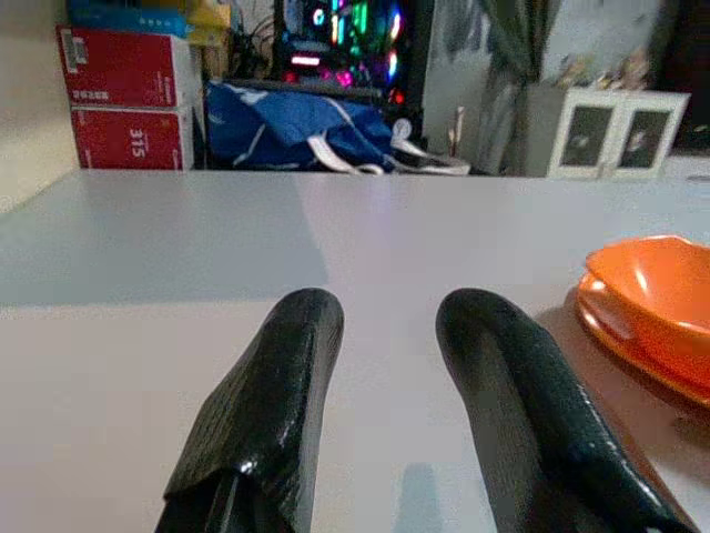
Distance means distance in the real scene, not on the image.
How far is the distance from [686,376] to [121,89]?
0.783 meters

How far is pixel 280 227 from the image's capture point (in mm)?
528

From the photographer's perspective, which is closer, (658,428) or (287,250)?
(658,428)

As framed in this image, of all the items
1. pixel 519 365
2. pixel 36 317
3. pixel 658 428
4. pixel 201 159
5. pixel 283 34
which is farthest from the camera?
pixel 283 34

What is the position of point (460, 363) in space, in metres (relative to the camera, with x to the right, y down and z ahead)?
(0.021, 0.020, 0.093)

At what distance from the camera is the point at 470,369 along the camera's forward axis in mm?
89

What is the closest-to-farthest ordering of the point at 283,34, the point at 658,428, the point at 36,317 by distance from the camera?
the point at 658,428, the point at 36,317, the point at 283,34

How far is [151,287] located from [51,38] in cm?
50.6

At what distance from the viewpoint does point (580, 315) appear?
35.6 centimetres

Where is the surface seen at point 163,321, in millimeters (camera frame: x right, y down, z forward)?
(-142, 38, 325)

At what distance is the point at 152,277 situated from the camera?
39.4 centimetres

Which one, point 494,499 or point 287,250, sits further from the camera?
point 287,250

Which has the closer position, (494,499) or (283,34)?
(494,499)

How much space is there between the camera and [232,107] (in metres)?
0.839

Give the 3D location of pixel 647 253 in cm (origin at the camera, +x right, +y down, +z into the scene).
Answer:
(23.3, -1.2, 36.7)

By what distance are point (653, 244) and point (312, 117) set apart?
65.7cm

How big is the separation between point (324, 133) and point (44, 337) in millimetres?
670

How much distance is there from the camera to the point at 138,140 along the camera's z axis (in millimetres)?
726

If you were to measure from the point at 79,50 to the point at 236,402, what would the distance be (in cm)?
79.2

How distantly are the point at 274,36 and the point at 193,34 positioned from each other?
1.454 ft

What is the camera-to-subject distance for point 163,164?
75.1 cm

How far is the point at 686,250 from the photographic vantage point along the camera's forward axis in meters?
0.370

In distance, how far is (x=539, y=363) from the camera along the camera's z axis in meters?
0.069
